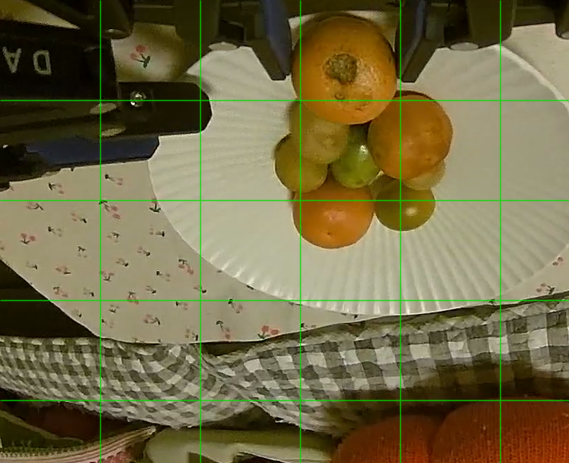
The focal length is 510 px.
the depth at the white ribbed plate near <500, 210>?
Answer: Approximately 24.7 cm.
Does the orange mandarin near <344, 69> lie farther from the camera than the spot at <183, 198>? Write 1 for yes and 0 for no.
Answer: 0
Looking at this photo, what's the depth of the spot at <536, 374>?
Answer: Its depth is about 35.6 cm.
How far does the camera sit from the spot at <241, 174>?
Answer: 26.4 cm.
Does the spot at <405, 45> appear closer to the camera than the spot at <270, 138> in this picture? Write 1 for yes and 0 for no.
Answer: 1
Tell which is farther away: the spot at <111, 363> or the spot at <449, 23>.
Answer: The spot at <111, 363> is the more distant one.
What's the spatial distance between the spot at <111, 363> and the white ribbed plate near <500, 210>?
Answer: It comes to 45.9 cm.
